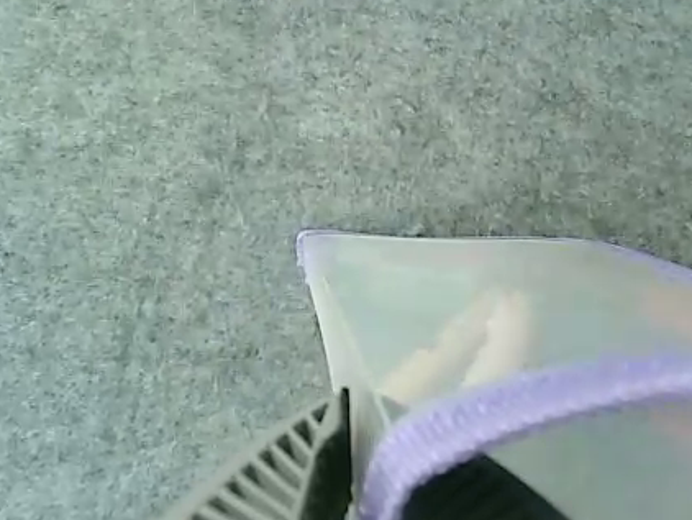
### Which is at a greater distance from the camera, pixel [274, 476] or pixel [195, 379]? Tell me briefly.
That would be pixel [195, 379].

### How far off is pixel [274, 476] from pixel [517, 274]? Tell me briefly.
It's about 153 mm.

### How much is the distance from pixel [195, 379] to pixel [532, 77]? Tell me briefly.
Best guess: 159 mm.

